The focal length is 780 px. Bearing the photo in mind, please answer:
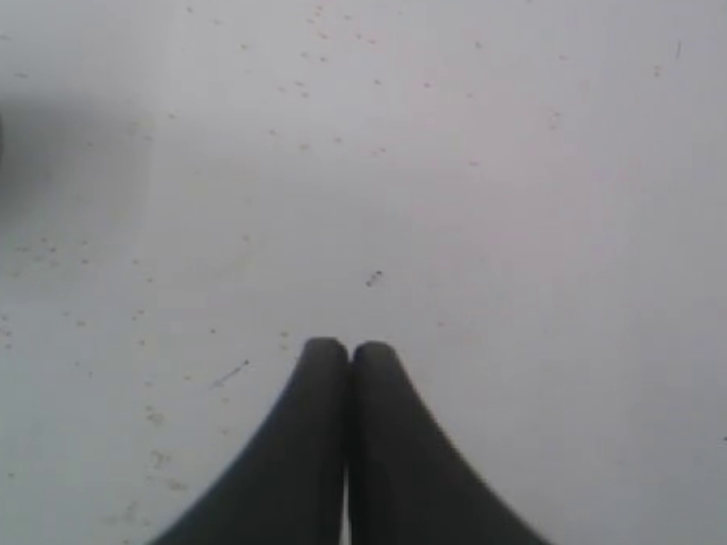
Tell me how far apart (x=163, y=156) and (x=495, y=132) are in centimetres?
14.0

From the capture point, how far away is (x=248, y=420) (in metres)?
0.299

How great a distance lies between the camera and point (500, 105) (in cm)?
33.5

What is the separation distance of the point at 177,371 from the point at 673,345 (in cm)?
19.4

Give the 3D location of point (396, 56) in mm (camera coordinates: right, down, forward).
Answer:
(15, -95, 339)

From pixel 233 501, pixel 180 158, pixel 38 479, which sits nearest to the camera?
pixel 233 501

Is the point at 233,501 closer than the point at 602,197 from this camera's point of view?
Yes

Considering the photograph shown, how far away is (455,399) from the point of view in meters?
0.305

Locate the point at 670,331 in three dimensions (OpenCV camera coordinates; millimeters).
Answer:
(122, 23, 316)

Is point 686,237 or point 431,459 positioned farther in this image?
point 686,237

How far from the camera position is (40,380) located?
29.8cm

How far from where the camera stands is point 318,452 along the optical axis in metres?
0.087

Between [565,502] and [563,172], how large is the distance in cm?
13.2

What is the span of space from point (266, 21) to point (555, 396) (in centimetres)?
19.9

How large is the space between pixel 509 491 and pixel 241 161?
0.549 ft

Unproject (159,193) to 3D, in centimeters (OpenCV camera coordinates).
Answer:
(-8.3, -3.2, 31.8)

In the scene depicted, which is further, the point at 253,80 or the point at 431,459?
the point at 253,80

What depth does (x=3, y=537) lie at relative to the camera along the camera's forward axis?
0.285 m

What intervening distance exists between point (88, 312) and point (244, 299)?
0.196 ft

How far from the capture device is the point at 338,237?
0.318 m

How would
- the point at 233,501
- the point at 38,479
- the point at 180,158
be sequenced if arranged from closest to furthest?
the point at 233,501 < the point at 38,479 < the point at 180,158

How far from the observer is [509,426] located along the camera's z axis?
0.997ft

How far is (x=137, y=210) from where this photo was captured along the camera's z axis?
1.037 feet
